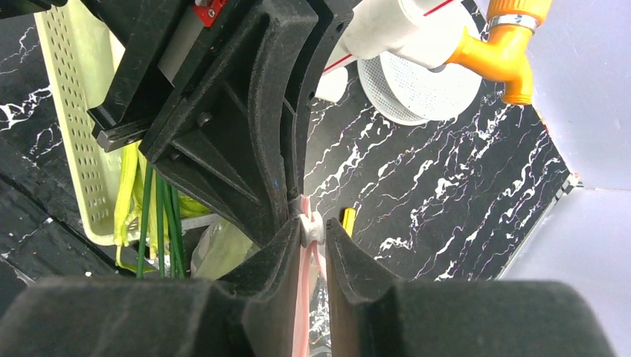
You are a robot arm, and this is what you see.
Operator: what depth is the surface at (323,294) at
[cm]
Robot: Approximately 50.6 cm.
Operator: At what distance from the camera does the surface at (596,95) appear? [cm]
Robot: Approximately 58.0 cm.
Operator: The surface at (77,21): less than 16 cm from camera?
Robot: No.
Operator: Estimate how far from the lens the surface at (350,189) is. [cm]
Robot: Approximately 51.6 cm.
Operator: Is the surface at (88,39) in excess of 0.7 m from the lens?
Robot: No.
